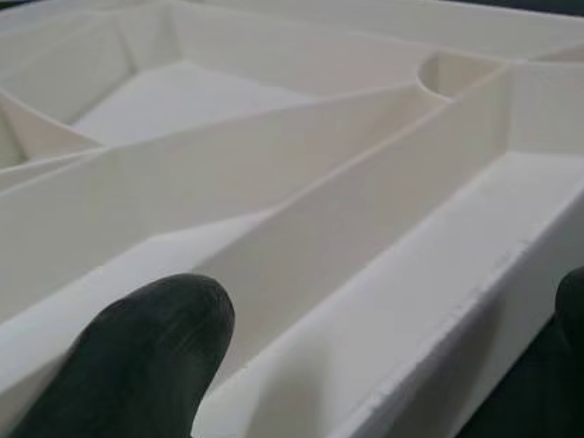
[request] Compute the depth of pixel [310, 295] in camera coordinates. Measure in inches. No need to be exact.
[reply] 7
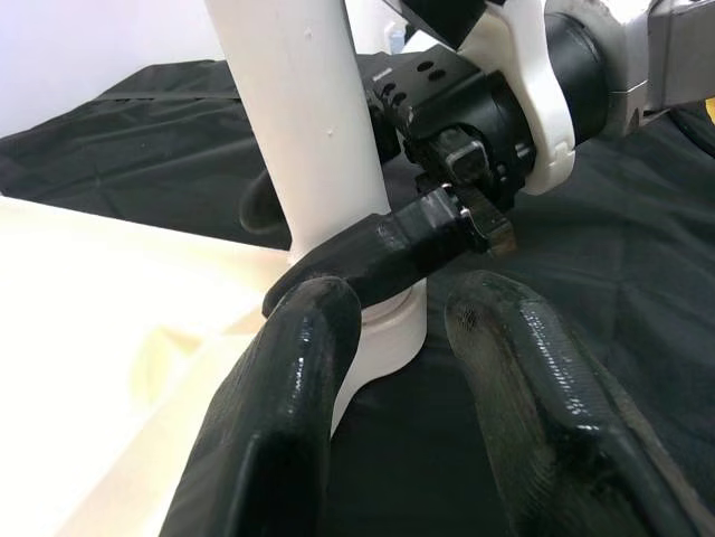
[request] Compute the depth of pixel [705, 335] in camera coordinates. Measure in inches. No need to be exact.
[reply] 7
